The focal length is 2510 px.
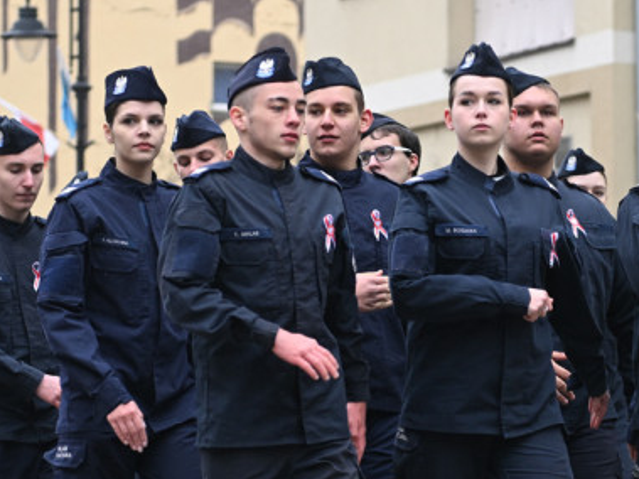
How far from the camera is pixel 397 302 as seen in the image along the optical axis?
7452 mm

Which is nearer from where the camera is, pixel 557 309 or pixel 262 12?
pixel 557 309

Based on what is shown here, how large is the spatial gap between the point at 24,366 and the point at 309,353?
91.2 inches

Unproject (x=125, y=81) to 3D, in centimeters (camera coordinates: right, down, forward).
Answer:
(-65, -53, 843)

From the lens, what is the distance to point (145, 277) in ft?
27.0

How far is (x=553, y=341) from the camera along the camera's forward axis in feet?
25.4

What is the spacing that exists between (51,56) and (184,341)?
1188 inches

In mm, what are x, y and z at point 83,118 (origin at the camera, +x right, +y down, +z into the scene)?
(-2253, -1149, 24020)

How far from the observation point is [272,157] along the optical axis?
7468 mm

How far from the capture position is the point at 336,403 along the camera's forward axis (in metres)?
7.30

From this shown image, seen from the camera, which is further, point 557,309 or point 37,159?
point 37,159

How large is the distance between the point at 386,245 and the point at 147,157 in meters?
1.09

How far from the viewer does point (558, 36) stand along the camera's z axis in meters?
25.2

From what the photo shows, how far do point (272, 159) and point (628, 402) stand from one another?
2404mm

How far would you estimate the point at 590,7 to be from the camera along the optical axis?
964 inches

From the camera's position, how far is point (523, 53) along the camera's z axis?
84.3 feet

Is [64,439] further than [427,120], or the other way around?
[427,120]

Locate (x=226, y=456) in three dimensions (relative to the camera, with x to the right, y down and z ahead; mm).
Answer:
(-269, 627, 7262)

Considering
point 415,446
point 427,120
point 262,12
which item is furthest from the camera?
point 262,12

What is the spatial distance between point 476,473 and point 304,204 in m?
0.96

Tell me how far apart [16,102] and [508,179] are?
30.7m

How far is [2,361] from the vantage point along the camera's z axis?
9058 mm

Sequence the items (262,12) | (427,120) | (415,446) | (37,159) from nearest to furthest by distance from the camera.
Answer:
(415,446), (37,159), (427,120), (262,12)
